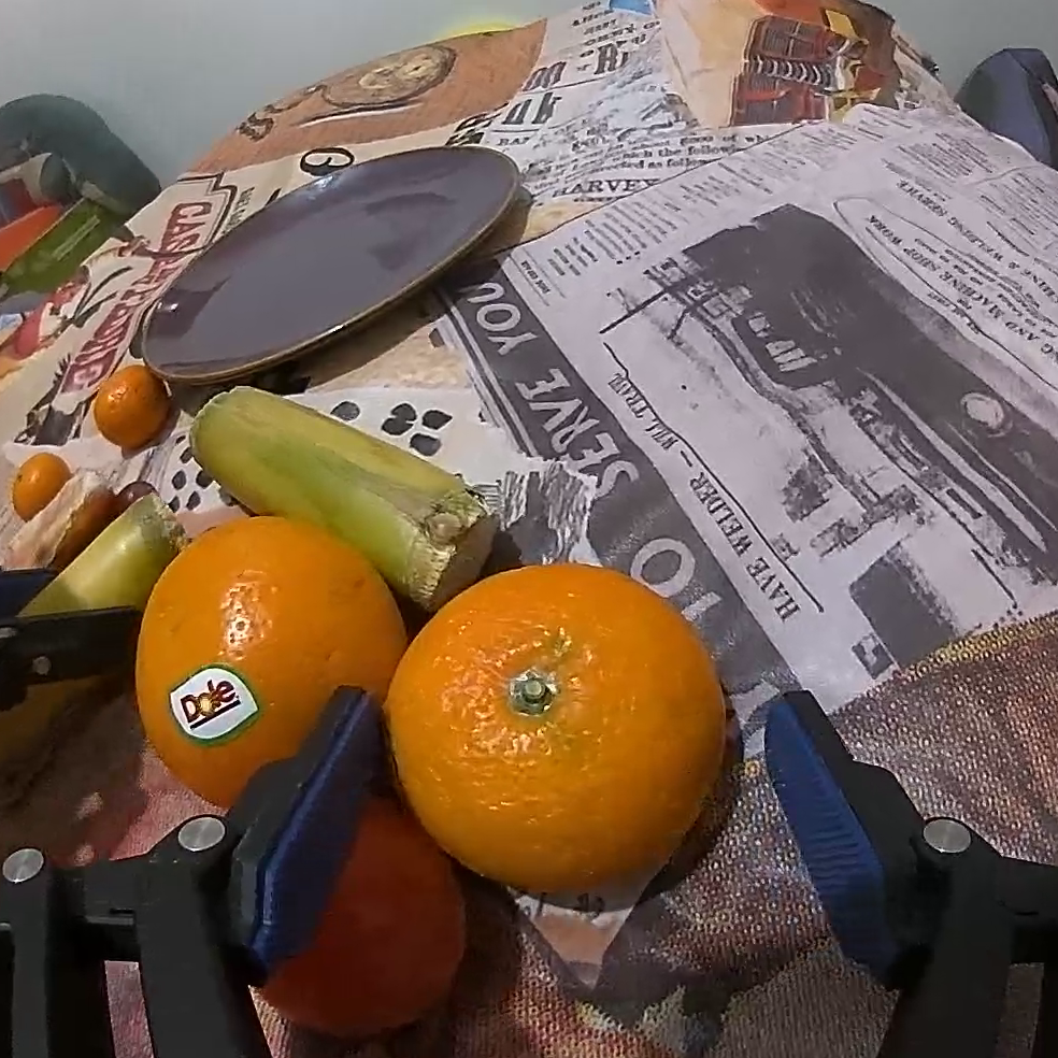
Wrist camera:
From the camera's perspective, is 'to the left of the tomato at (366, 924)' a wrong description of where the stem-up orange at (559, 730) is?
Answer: yes
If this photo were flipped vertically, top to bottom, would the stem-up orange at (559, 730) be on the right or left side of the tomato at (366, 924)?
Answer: right
